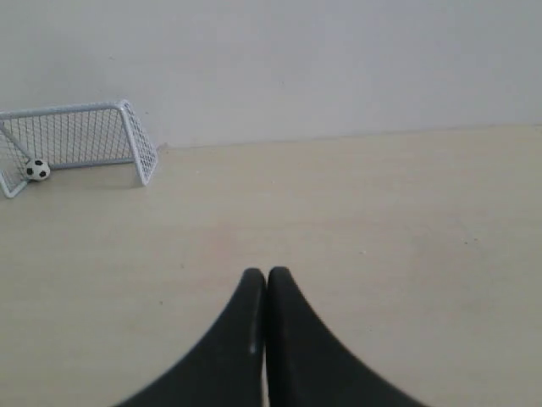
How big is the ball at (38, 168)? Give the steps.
True size ≈ 3.5 cm
Edges: (38, 159), (38, 181)
Size in the image = 181 - 159 = 22 px
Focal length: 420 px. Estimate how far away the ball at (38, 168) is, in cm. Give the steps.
Distance = focal length × true size / size in the image = 420 × 3.5 / 22 = 66.8 cm
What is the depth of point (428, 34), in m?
0.596
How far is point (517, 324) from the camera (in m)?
0.338
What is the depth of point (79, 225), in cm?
53.1
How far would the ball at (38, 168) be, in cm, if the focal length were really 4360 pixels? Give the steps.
Distance = focal length × true size / size in the image = 4360 × 3.5 / 22 = 693.6 cm
